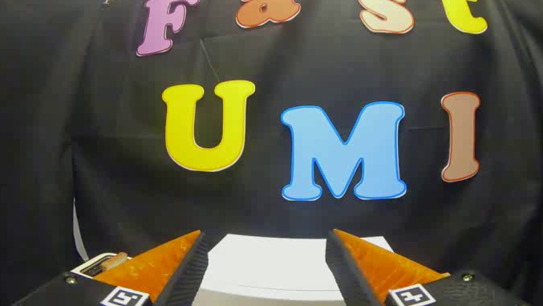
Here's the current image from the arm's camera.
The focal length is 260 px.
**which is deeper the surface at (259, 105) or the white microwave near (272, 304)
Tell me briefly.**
The surface at (259, 105) is further away.

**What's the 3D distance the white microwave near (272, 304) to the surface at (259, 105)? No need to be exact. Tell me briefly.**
Estimated: 56 centimeters.

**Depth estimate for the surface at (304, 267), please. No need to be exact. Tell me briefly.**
47 centimeters.

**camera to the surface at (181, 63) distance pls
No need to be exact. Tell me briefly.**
Depth: 78 centimeters.

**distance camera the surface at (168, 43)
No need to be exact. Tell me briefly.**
It's roughly 80 centimeters from the lens.

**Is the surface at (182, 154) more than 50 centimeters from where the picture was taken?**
yes

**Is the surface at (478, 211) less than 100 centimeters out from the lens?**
yes

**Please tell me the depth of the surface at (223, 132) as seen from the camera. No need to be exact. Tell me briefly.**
Looks like 73 centimeters.

